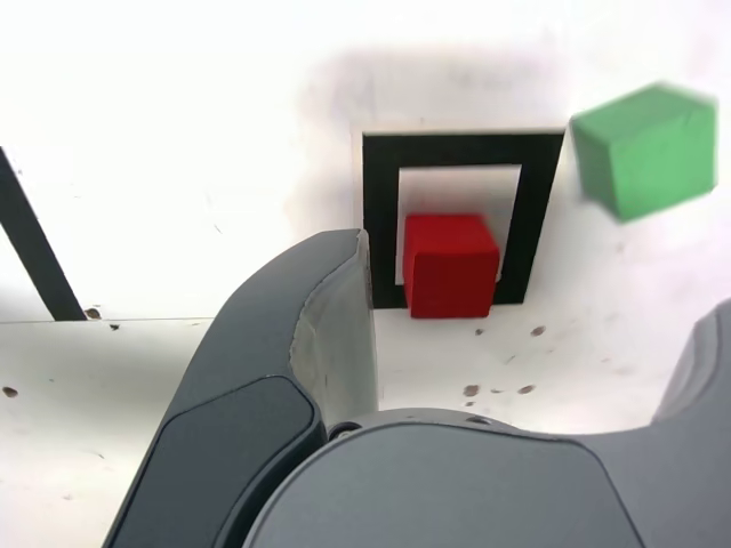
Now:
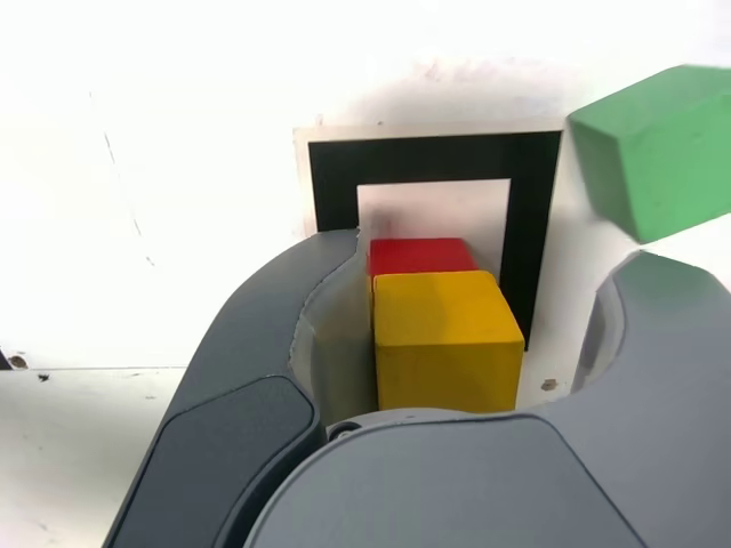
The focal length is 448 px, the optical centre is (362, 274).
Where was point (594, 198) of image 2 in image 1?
[586, 184]
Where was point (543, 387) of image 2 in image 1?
[532, 333]
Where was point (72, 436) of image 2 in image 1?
[133, 377]
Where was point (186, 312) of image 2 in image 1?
[245, 271]
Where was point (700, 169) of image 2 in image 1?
[667, 169]
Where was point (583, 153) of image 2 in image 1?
[580, 148]
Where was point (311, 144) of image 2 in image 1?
[364, 135]
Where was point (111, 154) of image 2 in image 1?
[194, 138]
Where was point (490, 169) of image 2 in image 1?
[506, 158]
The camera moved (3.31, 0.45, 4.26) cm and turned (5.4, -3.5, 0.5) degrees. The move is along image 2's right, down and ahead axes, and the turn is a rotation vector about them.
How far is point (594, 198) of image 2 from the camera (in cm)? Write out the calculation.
Same point in image 1: (586, 184)
Lens distortion: small
Without the rotation = (586, 184) rotated by (-5.4, 3.5, -0.5) degrees = (617, 223)
Disparity in y = 223 − 198 = 25 px
Pixels from centre = 223 − 274 = -51 px
Depth = (focal length × move down − pixels from centre × move ahead) / disparity = (448 × 0.45 − (-51) × 4.26) / 25 = (201.6 − (-217.26)) / 25 = 418.86 / 25 = 16.8 cm
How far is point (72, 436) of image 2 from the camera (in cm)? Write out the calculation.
Same point in image 1: (133, 377)
Lens distortion: small
Without the rotation = (133, 377) rotated by (-5.4, 3.5, -0.5) degrees = (162, 421)
Disparity in x = 162 − 72 = 90 px
Pixels from centre = 162 − 362 = -200 px
Depth = (focal length × move right − pixels from centre × move ahead) / disparity = (448 × 3.31 − (-200) × 4.26) / 90 = (1482.88 − (-852)) / 90 = 2334.88 / 90 = 25.9 cm
